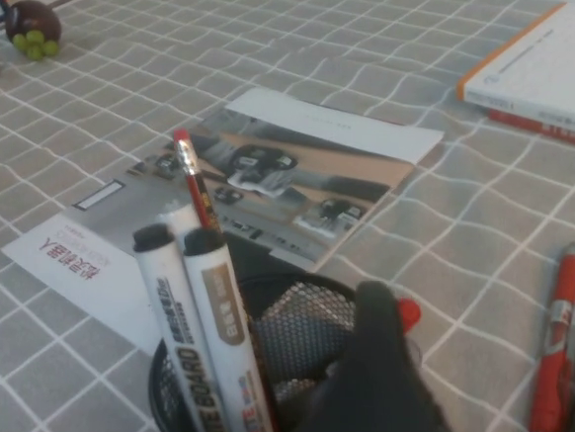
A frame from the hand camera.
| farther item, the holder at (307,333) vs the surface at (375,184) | the surface at (375,184) |
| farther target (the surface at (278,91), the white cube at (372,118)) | not in frame |
